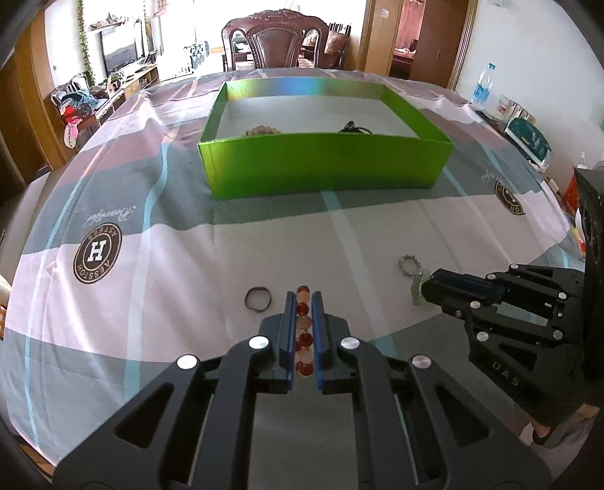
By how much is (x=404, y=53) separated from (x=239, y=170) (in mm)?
5768

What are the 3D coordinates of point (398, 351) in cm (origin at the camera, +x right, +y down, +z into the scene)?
(7.5, 8.8, 15.5)

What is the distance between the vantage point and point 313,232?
0.22 metres

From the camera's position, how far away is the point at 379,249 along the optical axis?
0.21 m

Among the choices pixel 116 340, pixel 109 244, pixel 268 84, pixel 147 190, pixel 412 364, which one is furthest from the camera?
pixel 268 84

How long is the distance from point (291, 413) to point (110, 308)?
0.18m

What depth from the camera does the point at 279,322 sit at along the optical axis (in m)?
0.10

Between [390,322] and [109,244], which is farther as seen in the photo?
[109,244]

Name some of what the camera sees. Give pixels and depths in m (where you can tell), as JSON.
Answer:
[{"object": "beige bracelet", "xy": [263, 131]}, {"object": "dark ring", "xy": [258, 299]}, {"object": "green box", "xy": [325, 166], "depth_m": 0.221}, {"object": "dark wooden chair", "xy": [276, 42], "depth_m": 0.704}, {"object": "water bottle", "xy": [483, 87]}]

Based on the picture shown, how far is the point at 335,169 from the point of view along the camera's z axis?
0.743 ft

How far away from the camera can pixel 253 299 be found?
0.18 metres

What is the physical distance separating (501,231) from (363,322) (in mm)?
256

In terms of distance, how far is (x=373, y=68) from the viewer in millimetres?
1719

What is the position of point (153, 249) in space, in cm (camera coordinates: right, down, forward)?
(-14.6, 1.0, 19.3)

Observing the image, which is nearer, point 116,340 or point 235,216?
point 116,340

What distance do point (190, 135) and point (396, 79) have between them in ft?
2.39

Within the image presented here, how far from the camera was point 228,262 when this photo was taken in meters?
0.19

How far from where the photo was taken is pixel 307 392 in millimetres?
136
